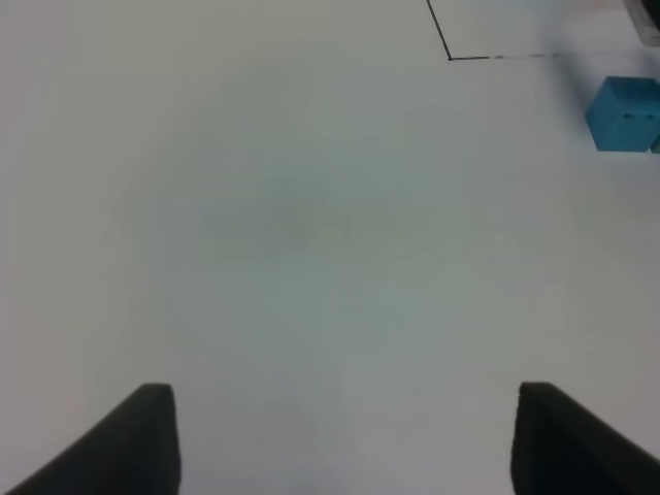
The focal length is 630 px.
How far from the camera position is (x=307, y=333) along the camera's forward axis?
381mm

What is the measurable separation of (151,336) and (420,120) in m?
0.256

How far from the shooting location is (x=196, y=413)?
1.150ft

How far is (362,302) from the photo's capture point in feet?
1.293

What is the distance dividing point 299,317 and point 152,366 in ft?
0.297

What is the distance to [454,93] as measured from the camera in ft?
1.648

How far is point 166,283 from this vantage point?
39.5 cm

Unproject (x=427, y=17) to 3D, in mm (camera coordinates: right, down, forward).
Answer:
(86, -199, 552)

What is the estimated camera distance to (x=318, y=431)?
0.348 metres

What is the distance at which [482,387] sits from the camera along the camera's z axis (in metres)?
0.368

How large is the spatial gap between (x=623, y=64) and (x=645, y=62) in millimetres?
20

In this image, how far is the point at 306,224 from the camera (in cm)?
42.5

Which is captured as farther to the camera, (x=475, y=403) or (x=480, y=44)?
(x=480, y=44)

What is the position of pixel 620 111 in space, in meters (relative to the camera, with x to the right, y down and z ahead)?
(0.207, -0.094, 0.450)

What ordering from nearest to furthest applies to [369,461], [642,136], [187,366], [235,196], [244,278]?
[369,461]
[187,366]
[244,278]
[235,196]
[642,136]

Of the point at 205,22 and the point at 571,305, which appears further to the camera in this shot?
the point at 205,22

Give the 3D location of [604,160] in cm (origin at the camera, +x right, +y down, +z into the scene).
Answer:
(20.5, -6.2, 47.0)

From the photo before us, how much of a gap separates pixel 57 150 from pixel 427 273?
27.4 centimetres

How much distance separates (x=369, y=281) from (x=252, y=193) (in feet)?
0.345

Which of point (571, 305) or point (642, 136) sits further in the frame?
point (642, 136)

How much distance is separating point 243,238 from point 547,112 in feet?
0.855

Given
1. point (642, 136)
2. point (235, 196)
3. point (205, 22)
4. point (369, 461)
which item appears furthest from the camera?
point (205, 22)

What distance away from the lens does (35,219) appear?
0.416 m
